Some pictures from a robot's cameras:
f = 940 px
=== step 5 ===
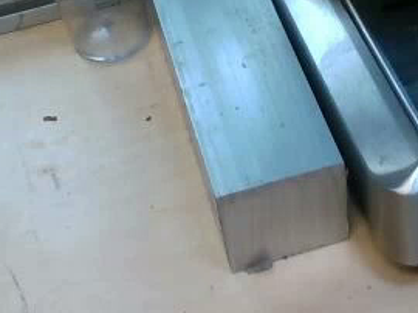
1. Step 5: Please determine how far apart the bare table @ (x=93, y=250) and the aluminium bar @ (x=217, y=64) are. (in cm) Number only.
9.5
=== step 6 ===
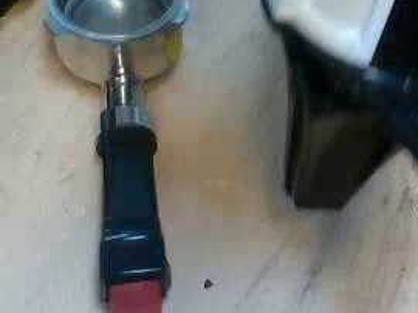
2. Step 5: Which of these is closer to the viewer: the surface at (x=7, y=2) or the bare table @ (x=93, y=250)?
bare table @ (x=93, y=250)
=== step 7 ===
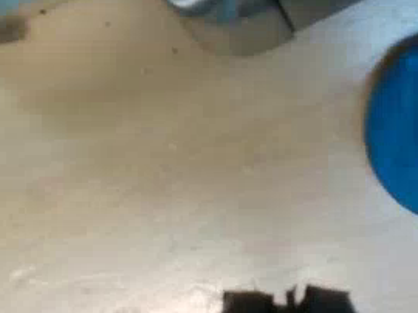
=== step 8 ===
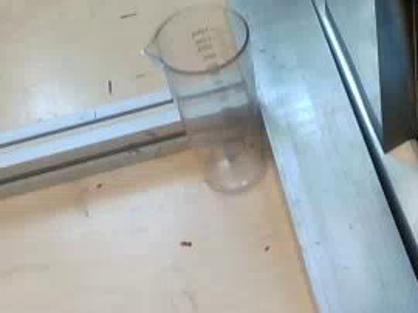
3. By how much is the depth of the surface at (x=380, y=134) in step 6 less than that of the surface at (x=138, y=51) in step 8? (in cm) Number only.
35.2
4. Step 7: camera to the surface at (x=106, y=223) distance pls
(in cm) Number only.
25.3
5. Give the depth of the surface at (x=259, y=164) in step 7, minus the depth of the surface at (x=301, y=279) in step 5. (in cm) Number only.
-13.2
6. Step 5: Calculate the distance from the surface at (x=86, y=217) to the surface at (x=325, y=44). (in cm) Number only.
12.9
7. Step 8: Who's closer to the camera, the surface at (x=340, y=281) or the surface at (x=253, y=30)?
surface at (x=340, y=281)
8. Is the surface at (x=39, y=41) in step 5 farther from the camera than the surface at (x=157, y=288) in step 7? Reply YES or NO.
YES
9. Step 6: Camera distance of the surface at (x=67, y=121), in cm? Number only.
42.3
